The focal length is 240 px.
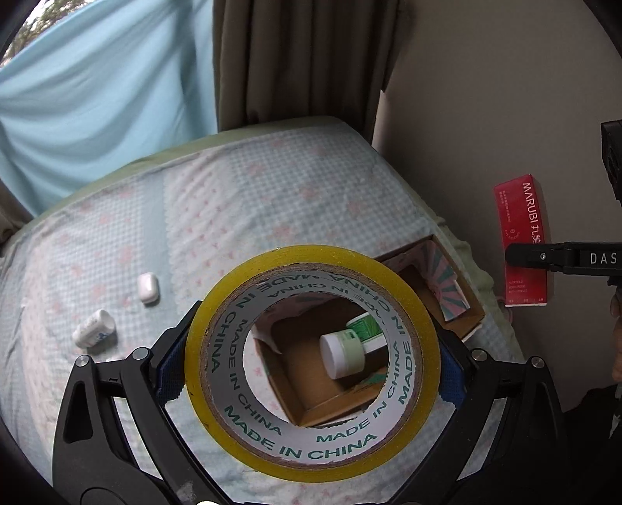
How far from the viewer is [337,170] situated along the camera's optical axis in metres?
0.580

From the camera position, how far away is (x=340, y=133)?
26.58 inches

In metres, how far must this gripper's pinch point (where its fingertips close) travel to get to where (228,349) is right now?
0.054

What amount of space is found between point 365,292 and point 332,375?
26.9cm

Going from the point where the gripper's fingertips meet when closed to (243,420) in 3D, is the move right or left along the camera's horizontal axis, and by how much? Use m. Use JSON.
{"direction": "left", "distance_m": 0.029}

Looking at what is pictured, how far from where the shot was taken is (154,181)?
1.704 feet

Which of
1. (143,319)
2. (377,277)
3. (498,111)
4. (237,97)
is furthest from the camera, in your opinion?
(237,97)

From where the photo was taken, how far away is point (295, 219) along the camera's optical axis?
19.15 inches

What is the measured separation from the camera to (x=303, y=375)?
32.1 cm

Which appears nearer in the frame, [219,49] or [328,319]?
[328,319]

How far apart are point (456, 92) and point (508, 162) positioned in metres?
0.238

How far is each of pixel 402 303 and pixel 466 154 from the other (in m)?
0.662

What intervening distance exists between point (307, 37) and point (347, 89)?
0.249m

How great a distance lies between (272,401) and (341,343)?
0.487ft

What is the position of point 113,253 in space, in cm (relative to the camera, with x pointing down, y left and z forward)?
(3.5, 44.6, 40.2)

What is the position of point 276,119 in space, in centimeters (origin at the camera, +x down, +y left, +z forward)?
(-40.8, 12.1, 75.1)

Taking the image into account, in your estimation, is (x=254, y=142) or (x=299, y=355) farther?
(x=254, y=142)

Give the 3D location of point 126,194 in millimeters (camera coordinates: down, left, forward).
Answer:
(-115, 493, 492)

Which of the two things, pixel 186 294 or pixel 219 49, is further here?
pixel 219 49

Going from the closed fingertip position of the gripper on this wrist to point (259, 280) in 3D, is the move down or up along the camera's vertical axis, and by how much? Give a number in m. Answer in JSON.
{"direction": "up", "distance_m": 0.019}

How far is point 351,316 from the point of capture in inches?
14.93

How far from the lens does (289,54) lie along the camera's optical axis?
22.65 inches

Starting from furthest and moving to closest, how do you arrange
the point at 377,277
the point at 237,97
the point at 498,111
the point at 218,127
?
the point at 218,127 > the point at 237,97 > the point at 498,111 > the point at 377,277

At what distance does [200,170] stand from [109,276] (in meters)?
0.344

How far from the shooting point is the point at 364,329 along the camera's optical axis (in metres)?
0.315

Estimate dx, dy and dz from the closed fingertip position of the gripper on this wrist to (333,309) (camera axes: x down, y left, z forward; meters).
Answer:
(0.085, -0.038, 0.254)

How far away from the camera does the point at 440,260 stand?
14.16 inches
